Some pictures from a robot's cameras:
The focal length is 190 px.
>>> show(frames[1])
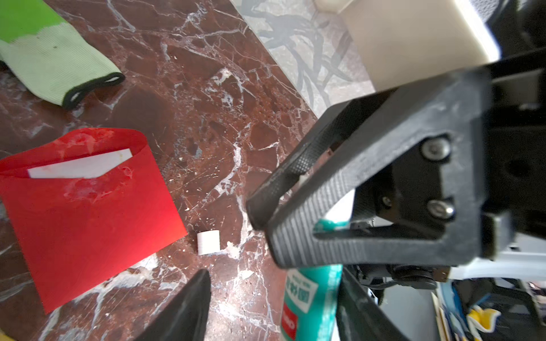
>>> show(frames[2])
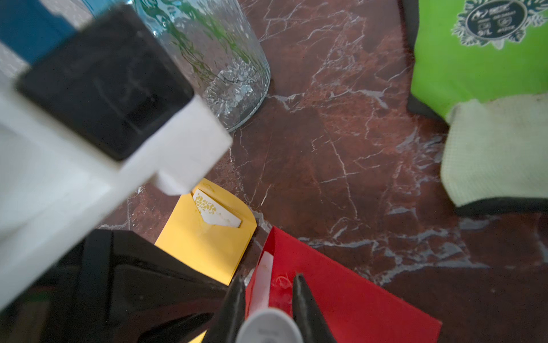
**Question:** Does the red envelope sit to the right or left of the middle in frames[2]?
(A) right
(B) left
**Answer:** A

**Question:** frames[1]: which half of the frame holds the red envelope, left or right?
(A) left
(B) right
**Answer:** A

